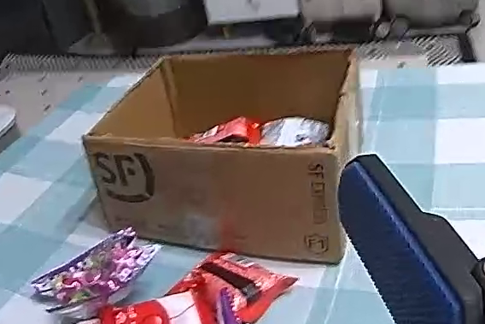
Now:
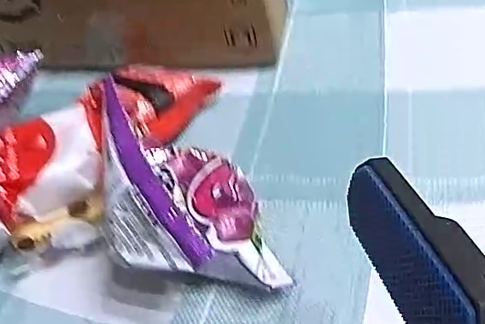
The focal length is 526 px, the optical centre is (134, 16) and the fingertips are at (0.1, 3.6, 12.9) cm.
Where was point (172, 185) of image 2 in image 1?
out of view
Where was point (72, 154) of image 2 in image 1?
out of view
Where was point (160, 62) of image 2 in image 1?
[247, 253]
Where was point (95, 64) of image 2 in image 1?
[191, 244]
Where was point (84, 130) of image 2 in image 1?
[193, 316]
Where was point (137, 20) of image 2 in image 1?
[232, 220]
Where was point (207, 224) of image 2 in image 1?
out of view
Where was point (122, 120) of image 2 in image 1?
[230, 316]
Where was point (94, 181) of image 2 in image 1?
out of view
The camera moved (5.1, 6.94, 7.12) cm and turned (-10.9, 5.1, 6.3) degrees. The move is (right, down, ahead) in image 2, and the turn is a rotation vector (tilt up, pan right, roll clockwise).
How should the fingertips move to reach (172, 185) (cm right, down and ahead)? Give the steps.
Same point in image 1: out of view, so can't triangulate
Estimated depth: about 17.7 cm
Right of the camera: about 1.3 cm
Down from the camera: about 5.9 cm
Offset = (right, down, depth) - fingertips = (1.3, 5.9, 17.7) - (0.1, 3.6, 12.9) = (1.2, 2.3, 4.8) cm
If I closed now, would that point be between the fingertips? no
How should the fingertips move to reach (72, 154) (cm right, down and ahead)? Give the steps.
Same point in image 1: out of view, so can't triangulate
Estimated depth: about 23.7 cm
Right of the camera: about -2.9 cm
Down from the camera: about 6.4 cm
Offset = (right, down, depth) - fingertips = (-2.9, 6.4, 23.7) - (0.1, 3.6, 12.9) = (-3.0, 2.8, 10.8) cm
If I closed now, would that point be between the fingertips? no
